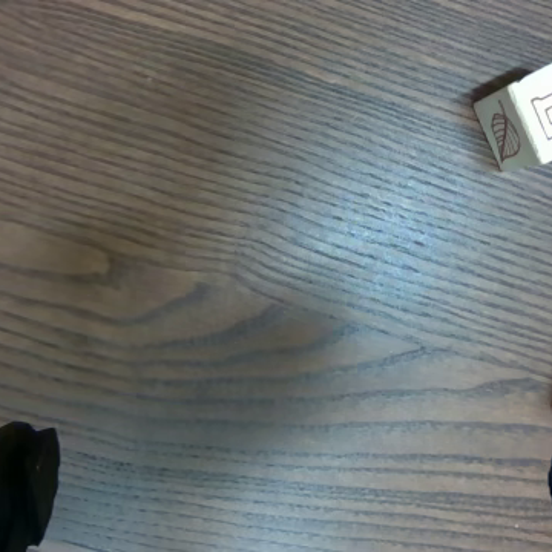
I need the approach-axis distance from the fingertips to the white acorn cube located at <545, 115>. Give it in cm. Round it. Write numbers in words.
Eleven centimetres.
Is my end effector aligned on the white acorn cube located at <545, 115> inside 4 centimetres?
No.
